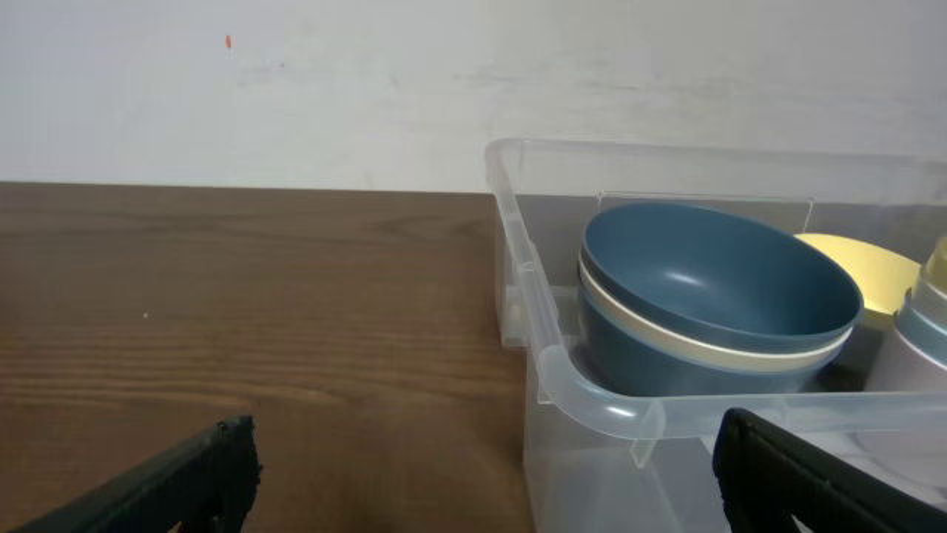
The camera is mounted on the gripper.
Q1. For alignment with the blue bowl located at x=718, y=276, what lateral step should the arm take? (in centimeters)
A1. 18.6 centimeters right.

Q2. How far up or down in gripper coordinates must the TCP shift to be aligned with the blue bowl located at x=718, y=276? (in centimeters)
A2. 9.5 centimeters down.

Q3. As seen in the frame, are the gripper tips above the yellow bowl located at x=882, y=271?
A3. No.

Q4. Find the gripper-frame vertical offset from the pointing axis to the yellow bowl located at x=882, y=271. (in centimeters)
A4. 9.7 centimeters down.

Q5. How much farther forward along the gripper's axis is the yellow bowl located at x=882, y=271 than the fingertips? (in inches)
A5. 10.6 inches.

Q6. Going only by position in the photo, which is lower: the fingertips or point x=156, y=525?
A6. Point x=156, y=525.

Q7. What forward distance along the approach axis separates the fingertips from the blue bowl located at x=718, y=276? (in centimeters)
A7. 25.7 centimeters.

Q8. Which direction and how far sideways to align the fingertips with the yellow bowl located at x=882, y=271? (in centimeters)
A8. 32.4 centimeters right.

